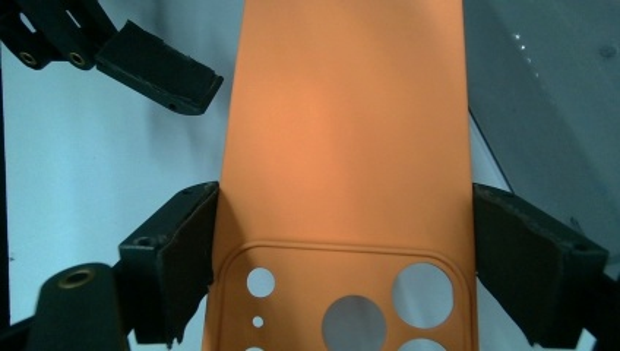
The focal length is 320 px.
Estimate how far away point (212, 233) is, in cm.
8.2
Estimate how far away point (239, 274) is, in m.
0.079
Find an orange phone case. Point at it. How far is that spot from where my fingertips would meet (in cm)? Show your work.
Where the fingertips would meet: at (334, 193), depth ≈ 11.2 cm
Orange phone case: at (345, 205), depth ≈ 8.2 cm
Ahead = object depth − fingertip depth = 8.2 − 11.2 = -3.0 cm
Right of the fingertips ≈ 0.0 cm
Down from the fingertips ≈ 0.1 cm
Straight-line distance = √(ahead² + right² + down²) = √((-3.0)² + 0.0² + 0.1²) = 3.0 cm
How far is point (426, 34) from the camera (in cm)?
9.2
